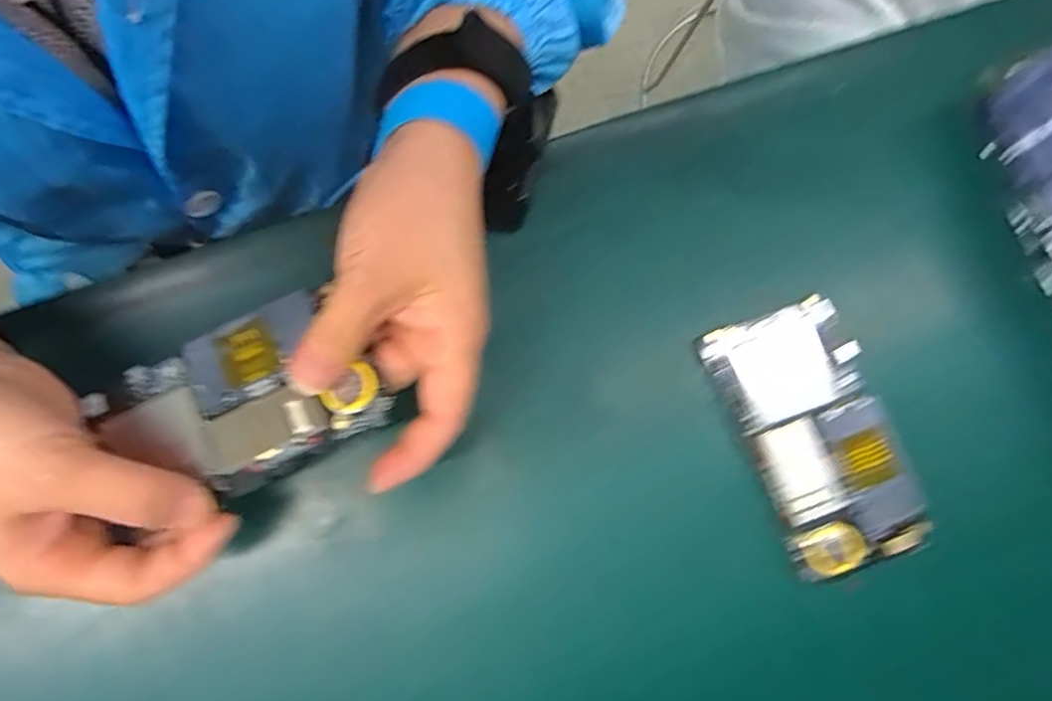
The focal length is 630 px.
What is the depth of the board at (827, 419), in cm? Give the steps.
Endpoints: (763, 315), (872, 562)
Physical span ≈ 13.1 cm
Span in the image = √((872 − 763)² + (562 − 315)²) = 270 px
Depth = focal length × physical span ÷ span in the image = 630 × 13.1 ÷ 270 = 30.6 cm
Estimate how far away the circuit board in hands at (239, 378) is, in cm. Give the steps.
Endpoints: (85, 409), (327, 286)
Physical span ≈ 11.1 cm
Span in the image = √((327 − 85)² + (409 − 286)²) = 271 px
Depth = focal length × physical span ÷ span in the image = 630 × 11.1 ÷ 271 = 25.8 cm
